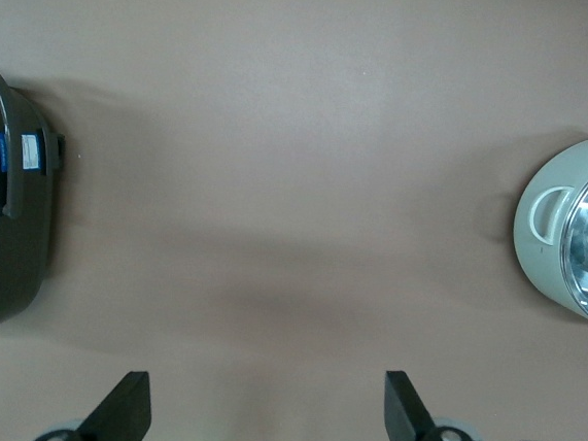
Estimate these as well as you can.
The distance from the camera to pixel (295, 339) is 635 mm.
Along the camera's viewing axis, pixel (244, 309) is 631 mm out.
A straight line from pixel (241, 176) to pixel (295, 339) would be 270 mm long.
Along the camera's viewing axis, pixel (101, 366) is 661 mm out.
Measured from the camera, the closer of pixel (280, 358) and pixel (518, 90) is pixel (518, 90).
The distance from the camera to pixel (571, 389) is 625 mm.
